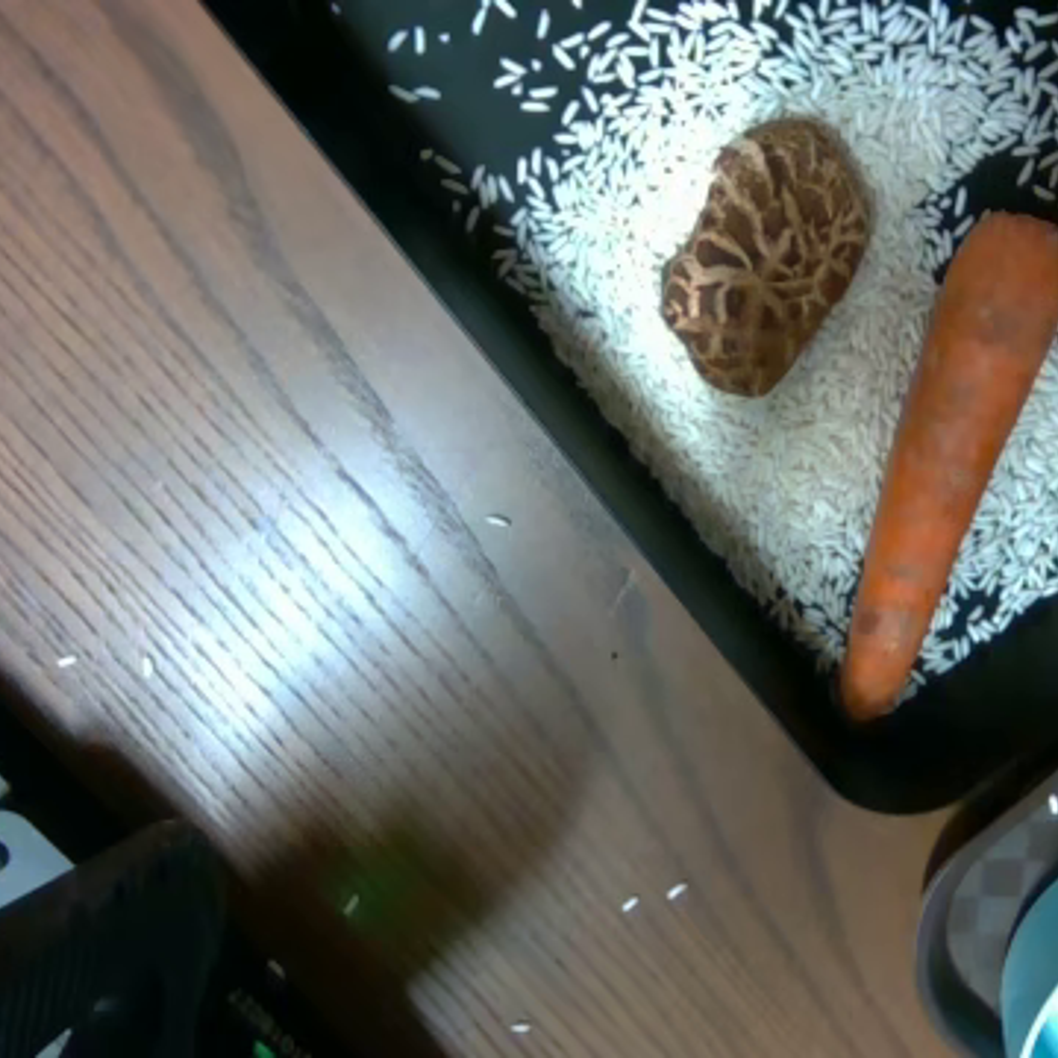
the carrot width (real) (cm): 2.4
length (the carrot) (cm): 13.4
